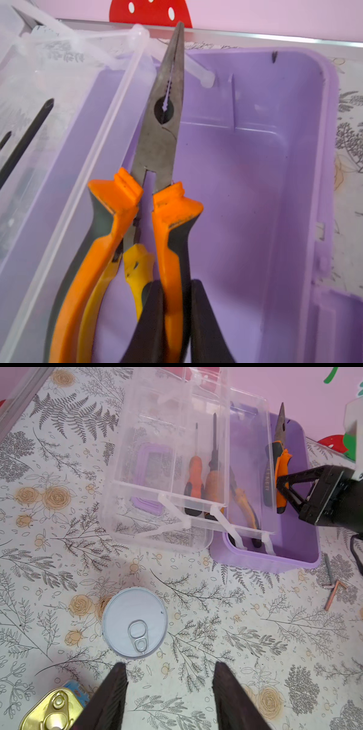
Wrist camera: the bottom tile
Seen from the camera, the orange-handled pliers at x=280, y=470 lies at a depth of 34 cm.
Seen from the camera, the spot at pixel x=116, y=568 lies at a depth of 30 cm.
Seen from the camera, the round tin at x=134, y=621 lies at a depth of 23 cm.
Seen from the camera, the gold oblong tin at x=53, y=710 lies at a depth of 19 cm.
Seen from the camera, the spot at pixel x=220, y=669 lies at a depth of 9 cm.
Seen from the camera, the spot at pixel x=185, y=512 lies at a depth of 27 cm.
